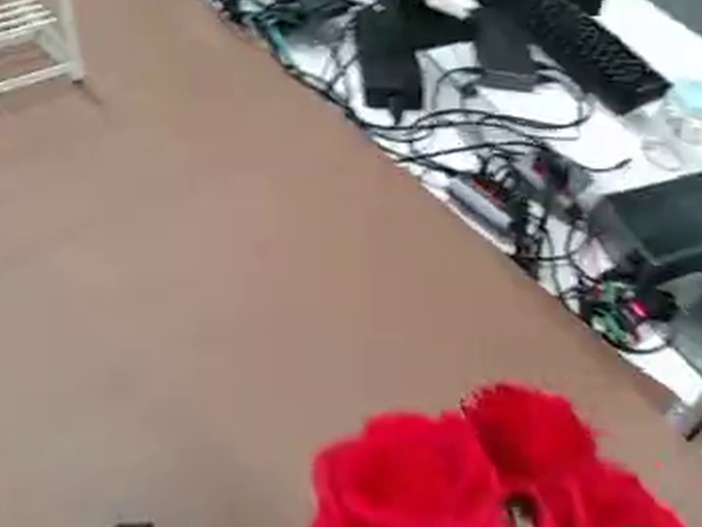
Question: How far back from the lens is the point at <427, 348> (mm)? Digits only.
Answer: 829

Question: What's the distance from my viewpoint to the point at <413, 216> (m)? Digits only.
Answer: 0.951

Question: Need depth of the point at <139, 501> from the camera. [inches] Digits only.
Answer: 27.2

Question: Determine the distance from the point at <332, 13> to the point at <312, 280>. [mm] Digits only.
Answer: 480

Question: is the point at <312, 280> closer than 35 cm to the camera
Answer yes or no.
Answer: No.

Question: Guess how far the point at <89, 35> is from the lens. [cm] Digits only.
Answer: 108.2

